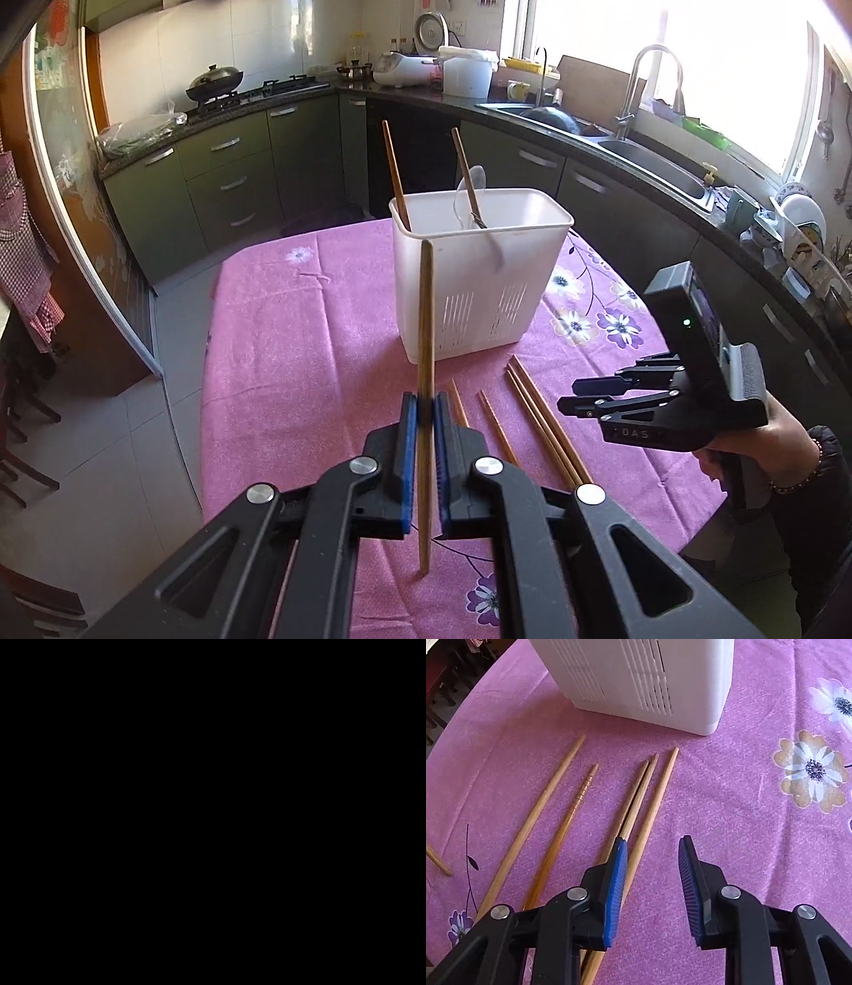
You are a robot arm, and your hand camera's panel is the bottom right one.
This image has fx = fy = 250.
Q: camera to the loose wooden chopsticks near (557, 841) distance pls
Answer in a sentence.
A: It's 174mm away.
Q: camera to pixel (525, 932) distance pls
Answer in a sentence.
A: It's 66mm away.
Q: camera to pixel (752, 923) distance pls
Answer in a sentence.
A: It's 69mm away.
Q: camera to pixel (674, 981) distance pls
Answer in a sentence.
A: It's 128mm away.
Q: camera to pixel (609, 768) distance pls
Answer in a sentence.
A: It's 187mm away.
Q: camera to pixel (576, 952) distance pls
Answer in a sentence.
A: It's 61mm away.
